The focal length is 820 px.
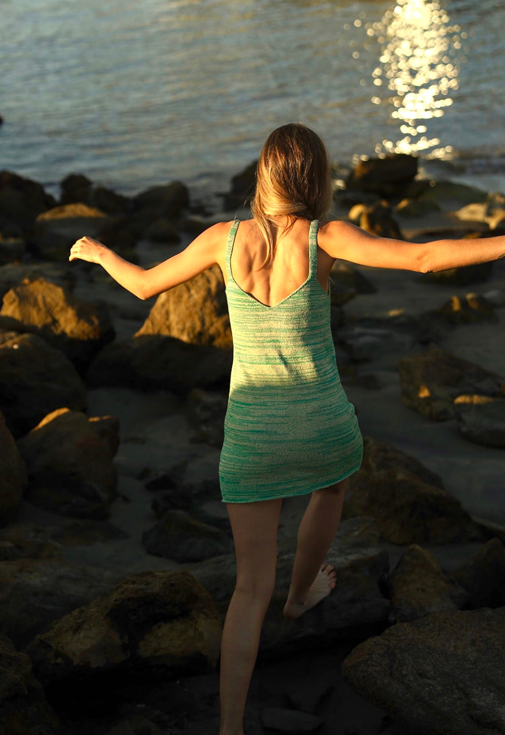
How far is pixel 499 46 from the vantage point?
24.8m

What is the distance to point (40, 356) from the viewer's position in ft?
18.5

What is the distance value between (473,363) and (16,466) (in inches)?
140

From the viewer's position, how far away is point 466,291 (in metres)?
8.40

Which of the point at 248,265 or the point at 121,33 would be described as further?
the point at 121,33

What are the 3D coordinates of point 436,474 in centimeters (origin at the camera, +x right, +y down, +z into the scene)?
(108, 62, 480)

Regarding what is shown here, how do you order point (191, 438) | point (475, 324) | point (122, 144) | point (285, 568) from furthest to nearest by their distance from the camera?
point (122, 144) → point (475, 324) → point (191, 438) → point (285, 568)

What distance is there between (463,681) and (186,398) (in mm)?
3454

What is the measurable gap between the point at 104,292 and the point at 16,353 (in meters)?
3.27

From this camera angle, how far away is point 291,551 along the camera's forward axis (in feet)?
12.6

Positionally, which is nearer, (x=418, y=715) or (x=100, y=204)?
(x=418, y=715)

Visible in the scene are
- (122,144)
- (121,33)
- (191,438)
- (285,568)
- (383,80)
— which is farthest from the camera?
(121,33)

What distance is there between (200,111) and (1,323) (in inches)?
609

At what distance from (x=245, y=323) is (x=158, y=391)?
340 centimetres

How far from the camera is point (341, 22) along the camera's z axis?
30562mm

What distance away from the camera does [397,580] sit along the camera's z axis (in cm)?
361

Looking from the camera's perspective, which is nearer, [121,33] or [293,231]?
[293,231]

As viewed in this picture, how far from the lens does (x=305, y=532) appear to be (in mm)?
3279

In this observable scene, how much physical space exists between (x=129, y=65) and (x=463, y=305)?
830 inches

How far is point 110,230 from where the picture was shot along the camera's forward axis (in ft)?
35.2

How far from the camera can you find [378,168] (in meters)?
14.0

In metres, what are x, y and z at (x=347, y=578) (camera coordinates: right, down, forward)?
(0.41, 0.92, 3.56)

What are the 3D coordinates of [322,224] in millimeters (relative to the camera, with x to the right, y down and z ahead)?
(241, -489, 2812)
